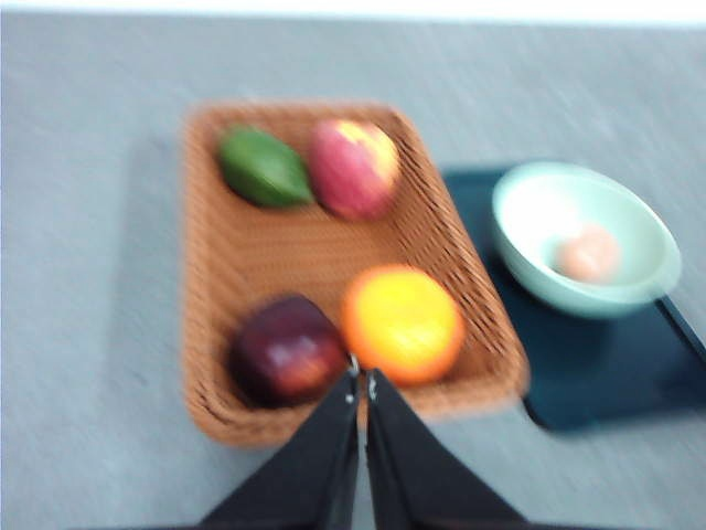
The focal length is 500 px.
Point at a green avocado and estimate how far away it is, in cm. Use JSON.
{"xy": [263, 170], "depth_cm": 39.6}
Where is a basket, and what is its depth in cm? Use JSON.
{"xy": [250, 253], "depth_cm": 39.9}
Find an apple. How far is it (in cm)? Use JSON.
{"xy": [354, 159], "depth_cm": 38.6}
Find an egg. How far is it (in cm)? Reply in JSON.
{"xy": [587, 258], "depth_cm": 43.1}
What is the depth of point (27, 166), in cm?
44.6
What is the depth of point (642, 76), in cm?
70.7
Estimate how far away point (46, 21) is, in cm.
61.3
